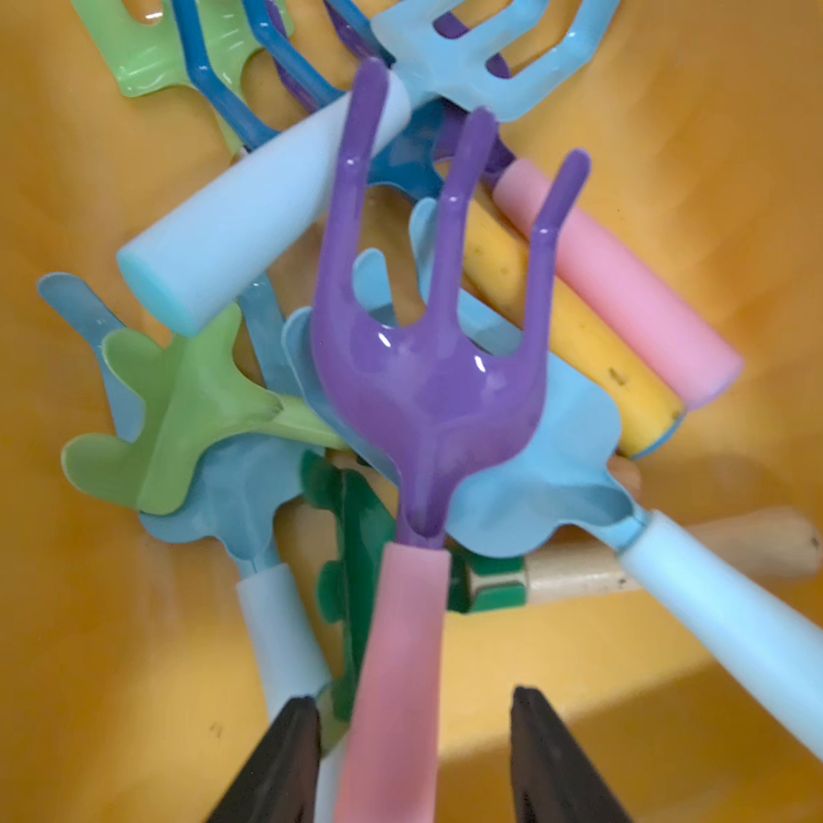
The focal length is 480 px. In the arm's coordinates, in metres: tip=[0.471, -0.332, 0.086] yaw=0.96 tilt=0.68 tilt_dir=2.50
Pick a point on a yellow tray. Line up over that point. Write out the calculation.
Yellow tray: at (781, 223)
Where the gripper would land: (414, 711)
Offset right in the image ≈ 0.101 m
Offset up in the image ≈ 0.110 m
Image right, in the arm's axes = (cos(yaw), sin(yaw)) = (cos(0.96), sin(0.96)) = (0.574, 0.819)
Image up, in the arm's axes = (-sin(yaw), cos(yaw)) = (-0.819, 0.574)
Move = offset right × image right + offset up × image up = 0.101 × (0.574, 0.819) + 0.110 × (-0.819, 0.574) = (-0.032, 0.146) m
Target = tip + move = (0.471, -0.332) + (-0.032, 0.146) = (0.439, -0.186) m
Length of the move = √((-0.032)² + 0.146²) = 0.149 m
Lined up before the move (within 0.02 m)? 0.149 ≥ 0.02, so no
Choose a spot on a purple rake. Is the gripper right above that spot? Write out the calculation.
Purple rake: at (430, 386)
Where the gripper would land: (414, 711)
Offset right in the image ≈ 0.004 m
Offset up in the image ≈ 0.064 m
Image right, in the arm's axes = (cos(yaw), sin(yaw)) = (cos(0.96), sin(0.96)) = (0.574, 0.819)
Image up, in the arm's axes = (-sin(yaw), cos(yaw)) = (-0.819, 0.574)
Move = offset right × image right + offset up × image up = 0.004 × (0.574, 0.819) + 0.064 × (-0.819, 0.574) = (-0.050, 0.040) m
Target = tip + move = (0.471, -0.332) + (-0.050, 0.040) = (0.421, -0.292) m
Length of the move = √((-0.050)² + 0.040²) = 0.064 m
Lined up (within 0.02 m)? 0.064 ≥ 0.02, so no
